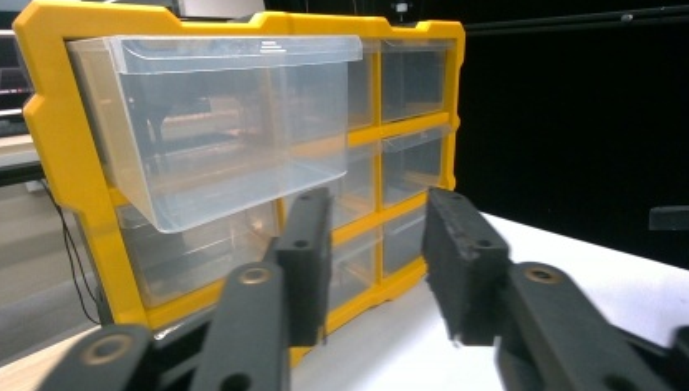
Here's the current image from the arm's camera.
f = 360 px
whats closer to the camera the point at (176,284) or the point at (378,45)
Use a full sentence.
For the point at (176,284) versus the point at (378,45), closer to the camera is the point at (176,284).
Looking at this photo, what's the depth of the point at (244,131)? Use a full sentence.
The point at (244,131) appears at a camera distance of 173 mm.
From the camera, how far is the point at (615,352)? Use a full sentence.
The point at (615,352) lies at roughly 52 mm from the camera.
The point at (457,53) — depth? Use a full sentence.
Seen from the camera, the point at (457,53) lies at a depth of 408 mm.
